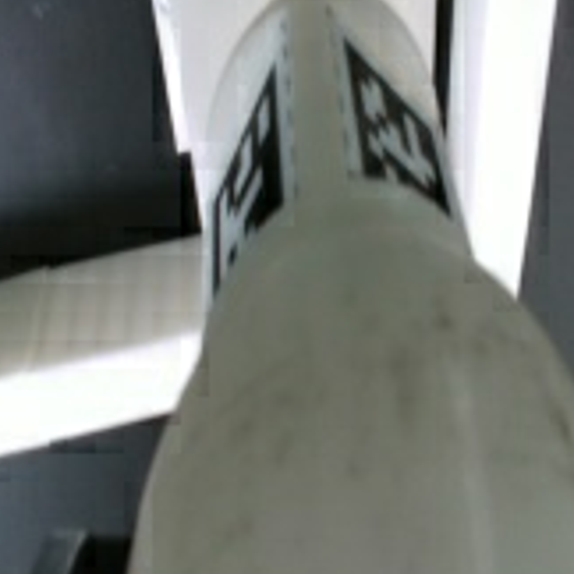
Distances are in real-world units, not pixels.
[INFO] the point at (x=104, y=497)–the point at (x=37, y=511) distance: 0.030 m.
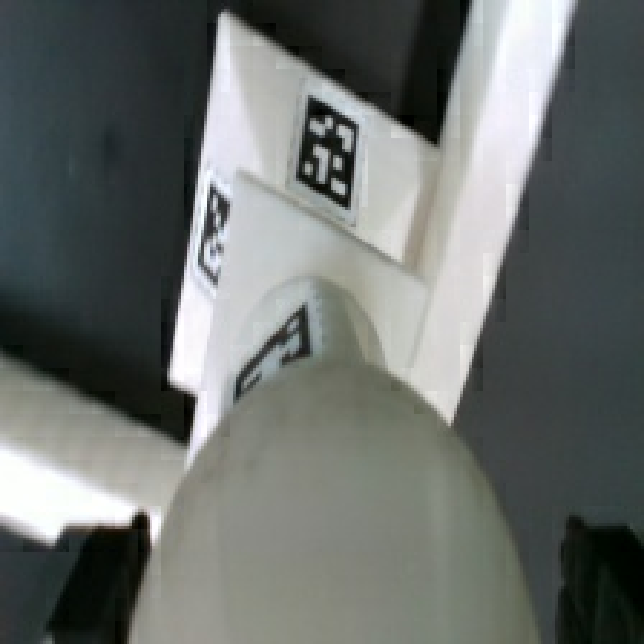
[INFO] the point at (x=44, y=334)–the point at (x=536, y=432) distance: 0.218 m.
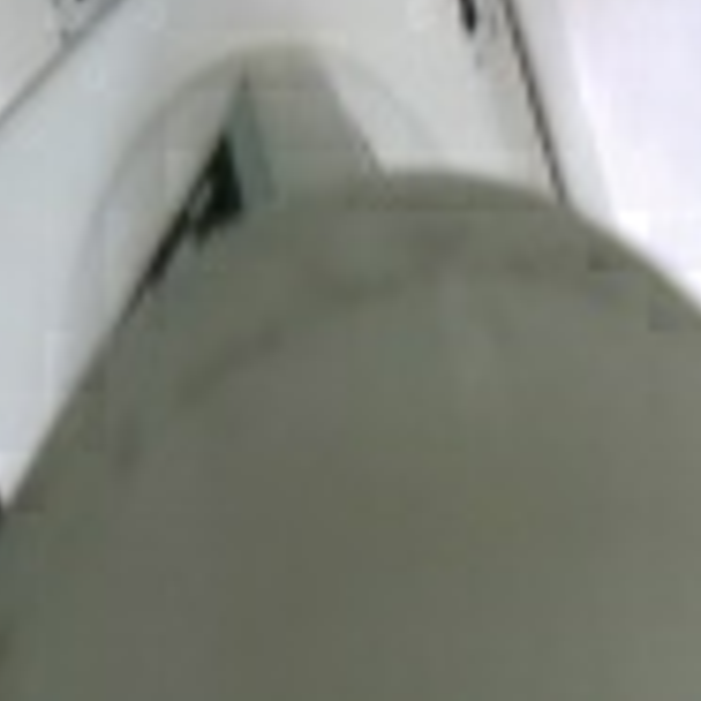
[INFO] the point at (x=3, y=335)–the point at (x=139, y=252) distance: 0.015 m.
